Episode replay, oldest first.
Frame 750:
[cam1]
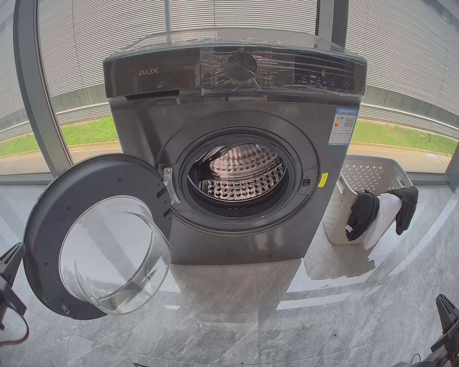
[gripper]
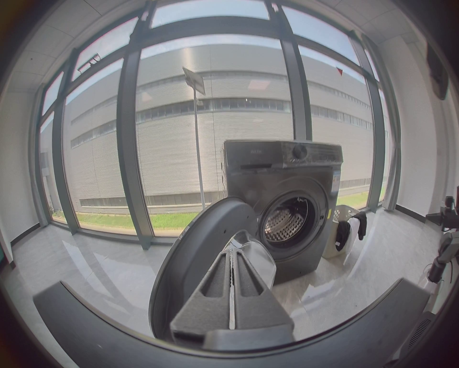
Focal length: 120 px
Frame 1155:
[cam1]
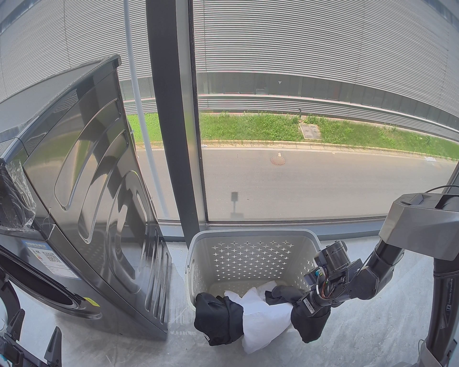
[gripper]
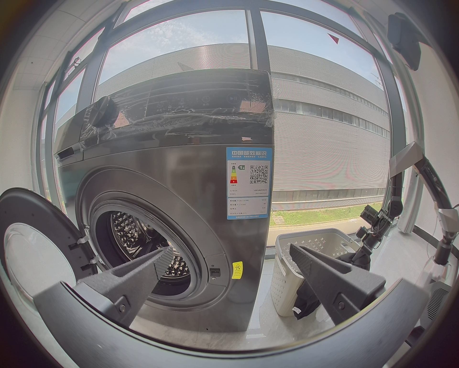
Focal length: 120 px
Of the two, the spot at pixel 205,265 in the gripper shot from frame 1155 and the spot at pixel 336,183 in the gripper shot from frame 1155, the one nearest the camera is the spot at pixel 205,265 in the gripper shot from frame 1155.
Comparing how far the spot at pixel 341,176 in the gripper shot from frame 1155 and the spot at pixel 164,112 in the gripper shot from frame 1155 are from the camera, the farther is the spot at pixel 341,176 in the gripper shot from frame 1155.
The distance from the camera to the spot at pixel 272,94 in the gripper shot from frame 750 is 895 millimetres.
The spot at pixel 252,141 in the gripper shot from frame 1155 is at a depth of 166 millimetres.
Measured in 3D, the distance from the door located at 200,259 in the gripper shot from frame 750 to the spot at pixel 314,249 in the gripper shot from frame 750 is 733 millimetres.
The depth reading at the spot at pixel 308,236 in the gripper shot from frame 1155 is 480 millimetres.
